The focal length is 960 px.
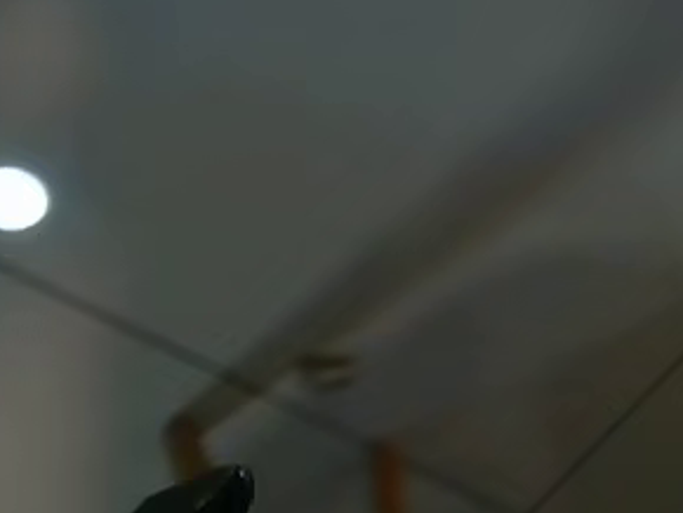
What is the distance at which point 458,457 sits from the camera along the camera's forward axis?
0.85 meters

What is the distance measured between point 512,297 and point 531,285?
19 millimetres

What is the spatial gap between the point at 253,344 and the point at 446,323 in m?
0.16

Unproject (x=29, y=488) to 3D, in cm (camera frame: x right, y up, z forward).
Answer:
(-25.8, -19.5, 81.6)

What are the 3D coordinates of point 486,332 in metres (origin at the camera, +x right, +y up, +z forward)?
(0.125, -0.066, 0.814)

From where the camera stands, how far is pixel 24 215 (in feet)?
2.32

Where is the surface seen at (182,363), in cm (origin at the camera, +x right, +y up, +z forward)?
(-12.6, -8.7, 78.2)

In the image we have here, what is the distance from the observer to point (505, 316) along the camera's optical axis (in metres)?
0.81

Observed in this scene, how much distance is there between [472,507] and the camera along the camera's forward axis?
0.87 metres

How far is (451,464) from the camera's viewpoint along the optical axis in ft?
2.79

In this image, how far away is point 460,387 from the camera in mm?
828

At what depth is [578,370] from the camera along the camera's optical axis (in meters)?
0.84

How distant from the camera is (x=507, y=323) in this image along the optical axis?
2.670ft

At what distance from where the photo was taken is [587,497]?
88.2 centimetres
